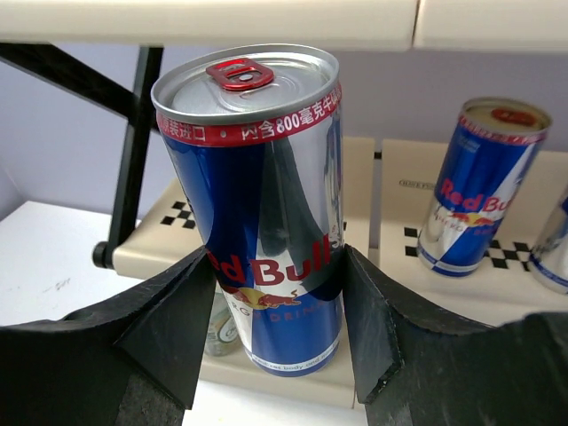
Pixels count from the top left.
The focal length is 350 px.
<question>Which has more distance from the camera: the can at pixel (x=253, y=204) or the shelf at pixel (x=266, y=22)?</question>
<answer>the shelf</answer>
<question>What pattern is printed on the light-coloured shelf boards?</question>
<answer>Black checkered squares</answer>
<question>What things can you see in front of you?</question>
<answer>I can see several drink cans, a light-coloured shelf with a black frame, a white surface and my black gripper fingers.</answer>
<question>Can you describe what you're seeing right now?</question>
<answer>My black gripper fingers are around a blue and silver Red Bull can in front of a shelf that holds more cans.</answer>
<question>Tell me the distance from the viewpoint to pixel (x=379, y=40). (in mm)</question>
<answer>156 mm</answer>
